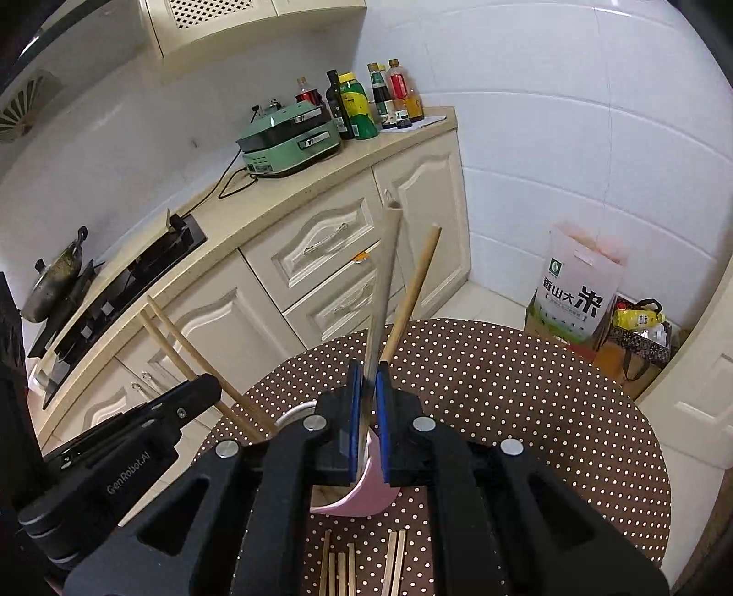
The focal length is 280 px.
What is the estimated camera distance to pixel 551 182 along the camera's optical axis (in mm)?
666

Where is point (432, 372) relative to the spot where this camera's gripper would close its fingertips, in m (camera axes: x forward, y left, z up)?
(0.162, -0.070, -0.041)

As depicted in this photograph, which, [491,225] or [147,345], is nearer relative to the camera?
[147,345]

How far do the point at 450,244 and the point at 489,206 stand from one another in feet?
0.71

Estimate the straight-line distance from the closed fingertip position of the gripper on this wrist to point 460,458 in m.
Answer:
0.07

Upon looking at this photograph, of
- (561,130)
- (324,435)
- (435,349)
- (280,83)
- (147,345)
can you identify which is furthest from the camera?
(280,83)

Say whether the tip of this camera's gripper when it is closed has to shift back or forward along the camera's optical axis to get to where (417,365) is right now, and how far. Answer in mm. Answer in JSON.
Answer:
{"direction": "forward", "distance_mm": 173}

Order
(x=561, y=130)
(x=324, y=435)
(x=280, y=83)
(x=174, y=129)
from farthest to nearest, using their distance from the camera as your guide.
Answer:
(x=280, y=83)
(x=174, y=129)
(x=561, y=130)
(x=324, y=435)

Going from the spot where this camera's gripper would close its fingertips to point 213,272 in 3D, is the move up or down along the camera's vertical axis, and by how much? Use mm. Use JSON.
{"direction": "up", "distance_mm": 95}

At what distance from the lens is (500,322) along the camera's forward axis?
3.584 feet

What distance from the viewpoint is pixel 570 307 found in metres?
0.70

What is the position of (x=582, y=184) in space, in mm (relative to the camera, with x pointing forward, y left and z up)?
(581, -620, 330)

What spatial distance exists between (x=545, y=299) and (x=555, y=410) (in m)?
0.69

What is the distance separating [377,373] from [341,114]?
3.018 ft

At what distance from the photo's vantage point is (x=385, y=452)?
0.07 metres

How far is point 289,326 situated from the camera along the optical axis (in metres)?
0.73

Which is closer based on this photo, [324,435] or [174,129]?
[324,435]

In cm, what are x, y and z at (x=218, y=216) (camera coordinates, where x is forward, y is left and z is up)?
(66.6, 39.6, 22.4)

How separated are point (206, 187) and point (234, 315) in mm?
618

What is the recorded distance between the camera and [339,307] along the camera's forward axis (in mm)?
818

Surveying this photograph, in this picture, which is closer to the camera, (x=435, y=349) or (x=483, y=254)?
(x=435, y=349)

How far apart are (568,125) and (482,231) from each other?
57.2cm

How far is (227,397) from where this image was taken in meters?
0.68

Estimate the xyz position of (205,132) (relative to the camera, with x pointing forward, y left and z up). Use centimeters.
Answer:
(78.4, 58.9, 61.7)

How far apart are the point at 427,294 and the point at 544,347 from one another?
0.83 metres

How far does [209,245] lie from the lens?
531mm

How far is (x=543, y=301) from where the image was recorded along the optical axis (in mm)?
787
